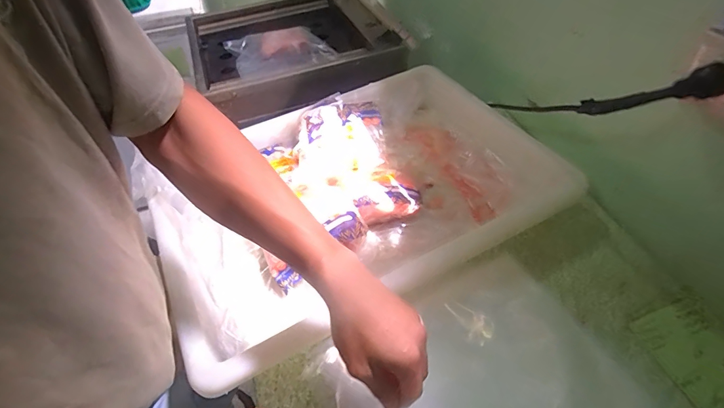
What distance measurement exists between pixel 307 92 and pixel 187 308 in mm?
644

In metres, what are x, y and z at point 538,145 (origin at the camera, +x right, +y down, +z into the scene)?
(0.289, -0.096, 0.640)

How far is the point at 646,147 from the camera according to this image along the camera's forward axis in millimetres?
547

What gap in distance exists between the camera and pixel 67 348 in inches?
10.39

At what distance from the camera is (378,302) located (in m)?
0.355

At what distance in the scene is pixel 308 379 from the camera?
18.73 inches

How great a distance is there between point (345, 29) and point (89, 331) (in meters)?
1.108

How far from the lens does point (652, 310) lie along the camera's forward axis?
20.25 inches

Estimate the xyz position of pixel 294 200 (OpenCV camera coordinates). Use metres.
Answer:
(-0.065, -0.003, 0.377)

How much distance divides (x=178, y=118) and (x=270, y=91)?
0.668 metres

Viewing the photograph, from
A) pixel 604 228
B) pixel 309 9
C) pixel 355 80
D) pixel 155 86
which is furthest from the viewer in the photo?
pixel 309 9

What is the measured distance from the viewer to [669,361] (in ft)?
1.549

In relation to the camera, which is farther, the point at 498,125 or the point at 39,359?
the point at 498,125

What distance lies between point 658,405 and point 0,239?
24.04 inches

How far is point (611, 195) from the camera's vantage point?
24.83 inches

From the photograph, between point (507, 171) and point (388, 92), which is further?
point (388, 92)

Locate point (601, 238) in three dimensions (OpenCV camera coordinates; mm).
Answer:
(360, 52, 584)

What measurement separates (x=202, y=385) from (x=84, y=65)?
324mm

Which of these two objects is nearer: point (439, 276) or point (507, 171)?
point (439, 276)

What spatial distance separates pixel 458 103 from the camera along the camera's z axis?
74.0 centimetres

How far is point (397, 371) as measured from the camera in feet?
1.106

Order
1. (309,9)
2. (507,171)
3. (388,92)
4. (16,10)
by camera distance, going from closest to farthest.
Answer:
(16,10), (507,171), (388,92), (309,9)

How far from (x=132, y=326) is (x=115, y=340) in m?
0.021
